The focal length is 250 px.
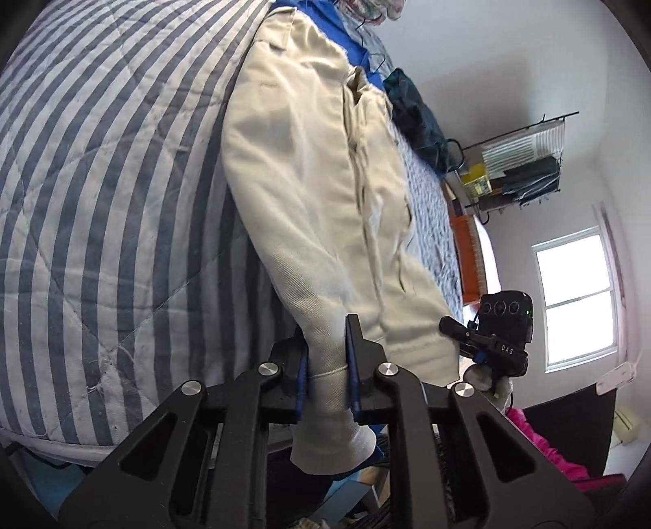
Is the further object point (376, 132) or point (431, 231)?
point (431, 231)

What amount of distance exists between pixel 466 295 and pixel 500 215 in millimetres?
1876

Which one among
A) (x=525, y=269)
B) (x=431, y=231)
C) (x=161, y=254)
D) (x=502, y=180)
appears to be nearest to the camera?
(x=161, y=254)

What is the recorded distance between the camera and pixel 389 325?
0.23m

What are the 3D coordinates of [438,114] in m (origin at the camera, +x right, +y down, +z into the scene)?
(1.007, -1.289, 1.790)

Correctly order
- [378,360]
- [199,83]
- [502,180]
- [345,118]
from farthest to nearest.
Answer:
1. [502,180]
2. [345,118]
3. [199,83]
4. [378,360]

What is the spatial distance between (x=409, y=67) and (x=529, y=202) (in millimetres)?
1893

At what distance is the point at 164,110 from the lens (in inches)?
4.92

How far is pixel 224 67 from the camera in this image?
169mm

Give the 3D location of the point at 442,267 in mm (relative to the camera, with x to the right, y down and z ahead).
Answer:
(241, 15, 476)

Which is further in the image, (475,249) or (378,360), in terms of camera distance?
(475,249)

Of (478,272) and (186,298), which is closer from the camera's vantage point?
(186,298)

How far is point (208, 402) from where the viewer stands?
6.3cm

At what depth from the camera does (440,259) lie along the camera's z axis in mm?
472

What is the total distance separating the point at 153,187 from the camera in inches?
4.68

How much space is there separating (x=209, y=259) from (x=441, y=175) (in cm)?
70.4

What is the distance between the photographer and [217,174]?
6.08 inches

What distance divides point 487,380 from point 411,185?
0.35 m

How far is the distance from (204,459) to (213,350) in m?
0.08

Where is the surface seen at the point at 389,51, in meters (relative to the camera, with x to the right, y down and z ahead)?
(0.459, -1.457, 1.258)

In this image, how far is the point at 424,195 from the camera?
0.50 metres

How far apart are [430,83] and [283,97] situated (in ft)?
6.66

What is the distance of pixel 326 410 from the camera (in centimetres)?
9.0
